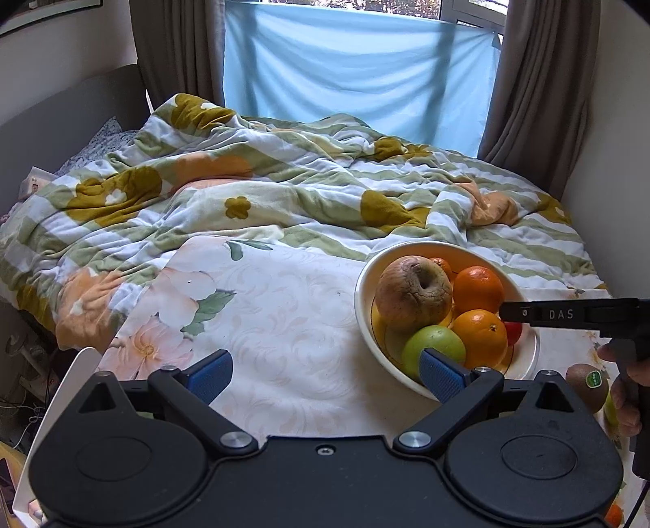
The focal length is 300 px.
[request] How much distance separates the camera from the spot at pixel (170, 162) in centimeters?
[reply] 74.9 centimeters
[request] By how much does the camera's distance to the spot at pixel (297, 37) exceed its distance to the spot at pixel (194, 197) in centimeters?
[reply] 35.8 centimeters
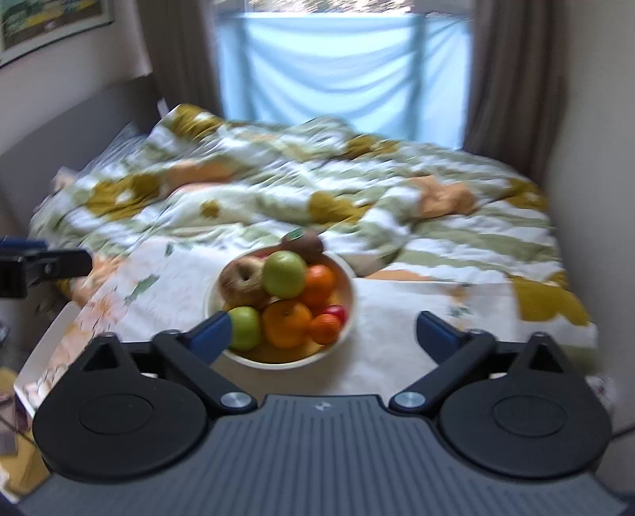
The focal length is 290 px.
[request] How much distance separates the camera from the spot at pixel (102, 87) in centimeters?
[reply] 105.3 centimeters
